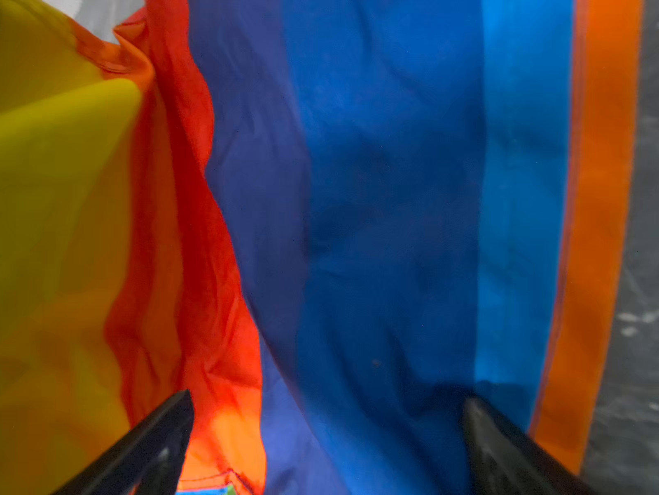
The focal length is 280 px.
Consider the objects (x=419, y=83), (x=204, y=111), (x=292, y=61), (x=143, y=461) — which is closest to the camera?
(x=143, y=461)

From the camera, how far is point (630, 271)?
73mm

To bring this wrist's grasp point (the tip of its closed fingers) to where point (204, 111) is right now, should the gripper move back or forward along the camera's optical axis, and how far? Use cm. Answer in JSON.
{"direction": "forward", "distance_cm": 5.1}

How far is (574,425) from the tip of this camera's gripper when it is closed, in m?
0.07

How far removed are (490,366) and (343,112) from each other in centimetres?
9.7

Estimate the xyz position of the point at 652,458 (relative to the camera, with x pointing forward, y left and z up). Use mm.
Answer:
(72, -83, -51)

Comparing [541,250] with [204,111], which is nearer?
[541,250]

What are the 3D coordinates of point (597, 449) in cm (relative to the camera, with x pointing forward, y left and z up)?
(7.8, -7.5, -5.3)

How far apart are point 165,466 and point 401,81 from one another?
0.429 ft

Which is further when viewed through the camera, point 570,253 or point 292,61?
point 292,61

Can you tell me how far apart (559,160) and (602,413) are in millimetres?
67

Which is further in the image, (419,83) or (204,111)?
(204,111)

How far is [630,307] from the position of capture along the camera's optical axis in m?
0.07

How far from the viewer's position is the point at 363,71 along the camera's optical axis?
9.7 centimetres

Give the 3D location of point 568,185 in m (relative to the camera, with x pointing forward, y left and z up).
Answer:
(0.080, -0.069, 0.017)

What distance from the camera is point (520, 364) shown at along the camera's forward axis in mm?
87

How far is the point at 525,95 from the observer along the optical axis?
81 millimetres

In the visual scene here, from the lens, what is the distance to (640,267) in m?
0.07

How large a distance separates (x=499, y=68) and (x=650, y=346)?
8.0 centimetres

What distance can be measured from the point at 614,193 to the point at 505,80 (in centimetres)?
4.1

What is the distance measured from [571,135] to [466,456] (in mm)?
100

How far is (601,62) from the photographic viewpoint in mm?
74

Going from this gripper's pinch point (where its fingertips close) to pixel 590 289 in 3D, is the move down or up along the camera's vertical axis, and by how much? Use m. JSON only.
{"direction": "up", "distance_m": 0.039}

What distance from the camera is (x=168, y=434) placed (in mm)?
77

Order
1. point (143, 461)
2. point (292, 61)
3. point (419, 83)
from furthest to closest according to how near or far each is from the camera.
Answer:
point (292, 61) > point (419, 83) > point (143, 461)

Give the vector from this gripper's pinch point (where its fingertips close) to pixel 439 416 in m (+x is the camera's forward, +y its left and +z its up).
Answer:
(0.005, -0.040, -0.006)

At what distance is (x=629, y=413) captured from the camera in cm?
7.4
